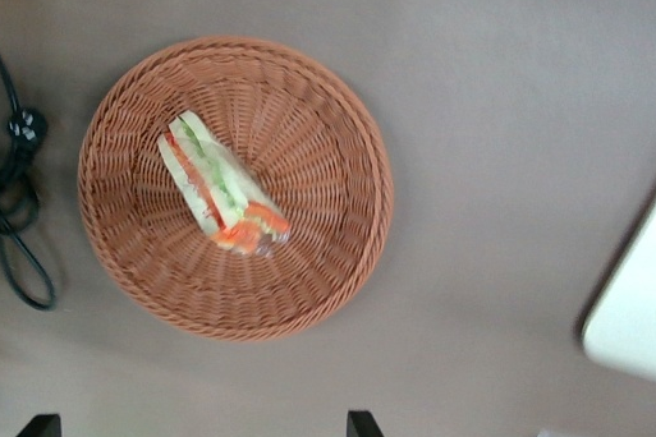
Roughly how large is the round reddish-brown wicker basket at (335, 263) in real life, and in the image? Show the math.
Real span: about 29.3 cm
Edges: (80, 150), (388, 227)
Apparent span = sqrt((388 - 80)^2 + (227 - 150)^2) = 317 px
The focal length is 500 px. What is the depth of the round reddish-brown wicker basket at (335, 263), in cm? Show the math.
Distance = focal length * real span / apparent span = 500 * 29.3 / 317 = 46.2 cm
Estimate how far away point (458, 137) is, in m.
0.480
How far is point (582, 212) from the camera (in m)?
0.496
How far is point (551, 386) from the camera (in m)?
0.564
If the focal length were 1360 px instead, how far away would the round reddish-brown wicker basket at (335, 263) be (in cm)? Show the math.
Distance = focal length * real span / apparent span = 1360 * 29.3 / 317 = 125.7 cm
